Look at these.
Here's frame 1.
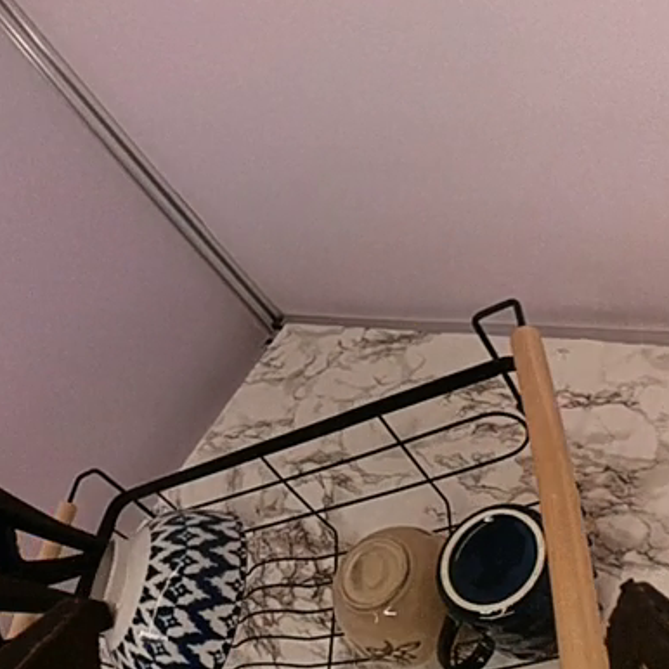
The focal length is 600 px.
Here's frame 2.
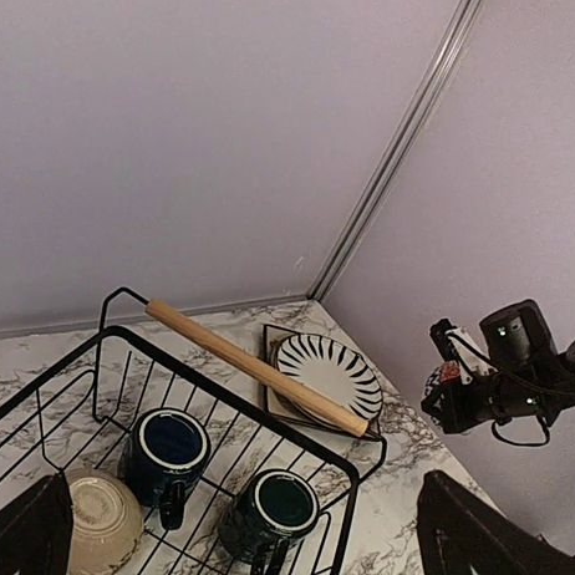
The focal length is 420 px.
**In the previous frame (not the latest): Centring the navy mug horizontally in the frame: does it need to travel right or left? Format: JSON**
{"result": "left"}

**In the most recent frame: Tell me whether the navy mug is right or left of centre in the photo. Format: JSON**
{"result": "left"}

